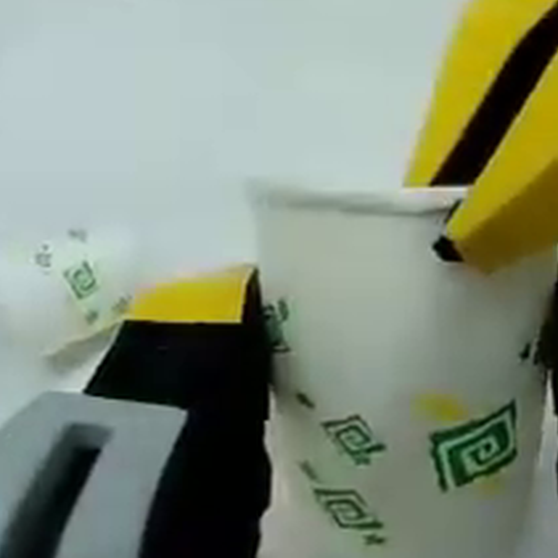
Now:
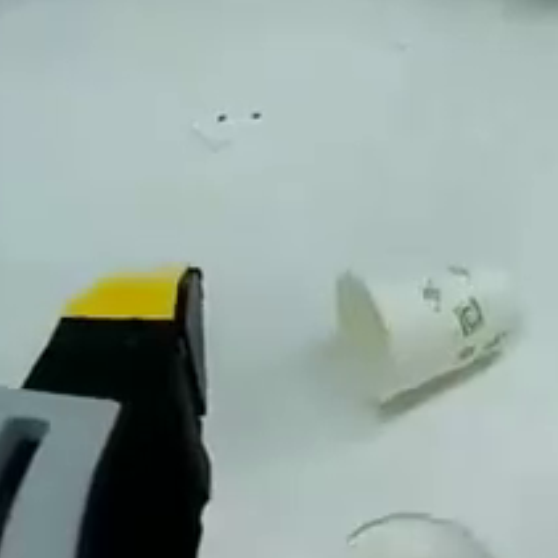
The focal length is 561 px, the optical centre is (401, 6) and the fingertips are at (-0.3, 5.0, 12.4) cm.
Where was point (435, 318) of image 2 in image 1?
[50, 284]
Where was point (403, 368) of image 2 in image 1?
[24, 334]
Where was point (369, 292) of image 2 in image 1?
out of view
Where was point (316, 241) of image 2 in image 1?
[17, 210]
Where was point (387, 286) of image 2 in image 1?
[6, 259]
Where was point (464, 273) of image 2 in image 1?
[81, 236]
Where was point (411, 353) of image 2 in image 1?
[26, 319]
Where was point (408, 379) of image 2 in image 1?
[52, 340]
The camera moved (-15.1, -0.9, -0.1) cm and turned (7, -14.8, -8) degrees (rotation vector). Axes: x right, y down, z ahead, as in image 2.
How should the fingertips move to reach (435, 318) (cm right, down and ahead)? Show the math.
In image 1: (50, 284)
Lens distortion: too large to triangulate
Estimated depth ≈ 24.1 cm
Right of the camera ≈ 1.6 cm
Down from the camera ≈ 15.1 cm
From the fingertips = (right, down, depth) − fingertips = (1.6, 15.1, 24.1) − (-0.3, 5.0, 12.4) = (1.9, 10.1, 11.7) cm
If I closed now, would that point be between the fingertips? no
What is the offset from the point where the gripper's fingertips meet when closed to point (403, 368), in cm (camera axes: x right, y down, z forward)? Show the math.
In image 1: (24, 334)
Lens distortion: too large to triangulate
Estimated depth ≈ 22.3 cm
Right of the camera ≈ 0.1 cm
Down from the camera ≈ 16.9 cm
From the fingertips = (right, down, depth) − fingertips = (0.1, 16.9, 22.3) − (-0.3, 5.0, 12.4) = (0.4, 11.9, 9.9) cm
If I closed now, would that point be between the fingertips? no
